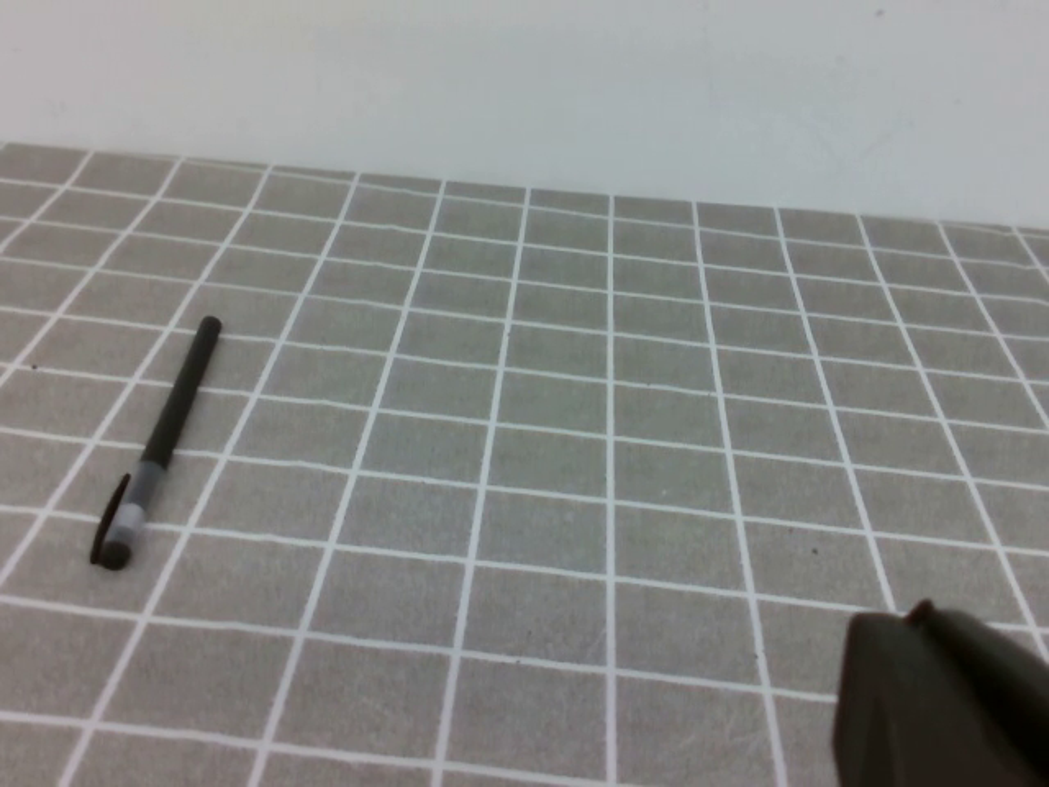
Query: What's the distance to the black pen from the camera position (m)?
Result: Roughly 0.33 meters.
